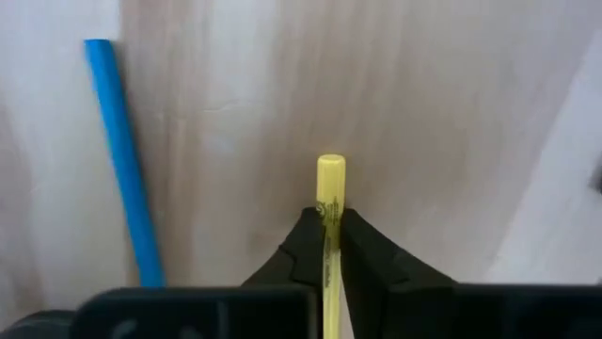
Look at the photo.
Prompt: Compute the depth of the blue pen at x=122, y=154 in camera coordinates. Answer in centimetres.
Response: Depth: 9.5 cm.

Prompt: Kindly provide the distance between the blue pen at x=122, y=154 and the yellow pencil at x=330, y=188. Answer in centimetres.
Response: 6.7 cm or so.

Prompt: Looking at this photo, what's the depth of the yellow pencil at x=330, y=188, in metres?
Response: The yellow pencil at x=330, y=188 sits about 0.098 m away.

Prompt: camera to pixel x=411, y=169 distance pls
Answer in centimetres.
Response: I'd say 10.0 cm.

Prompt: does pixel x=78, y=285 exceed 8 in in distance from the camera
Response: No

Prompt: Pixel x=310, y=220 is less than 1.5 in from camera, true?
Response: No

